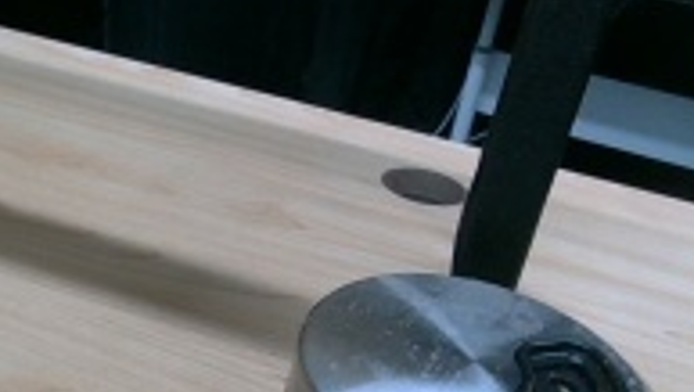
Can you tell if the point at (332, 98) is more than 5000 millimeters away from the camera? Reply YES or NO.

NO.

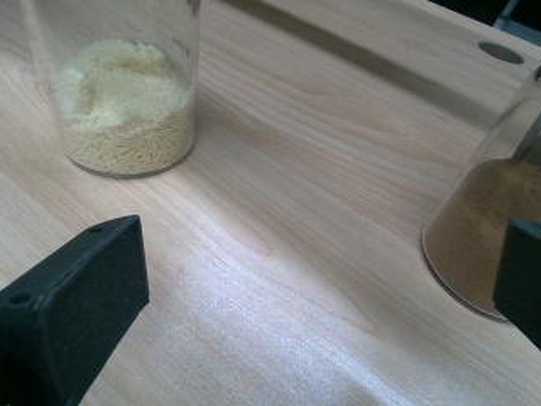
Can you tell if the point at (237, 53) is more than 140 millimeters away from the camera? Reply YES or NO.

YES.

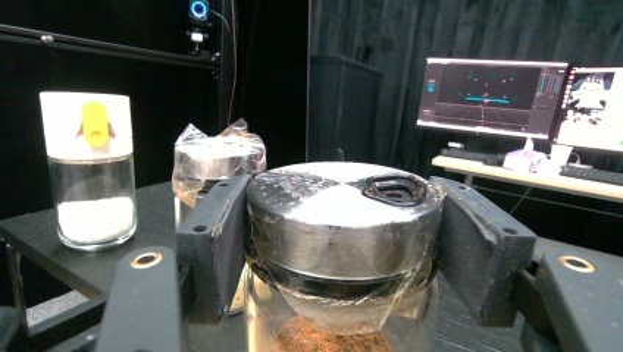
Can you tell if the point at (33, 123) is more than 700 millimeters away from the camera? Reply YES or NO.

YES.

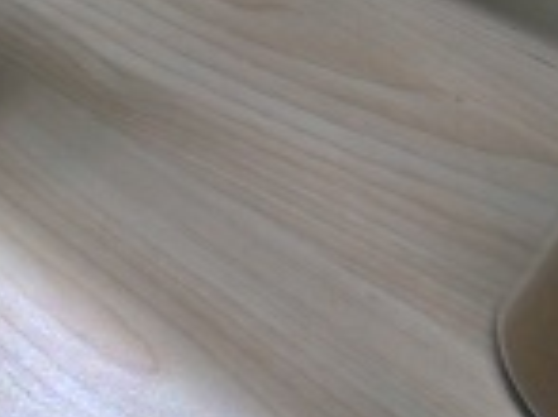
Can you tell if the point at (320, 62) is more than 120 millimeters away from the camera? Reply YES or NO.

YES.

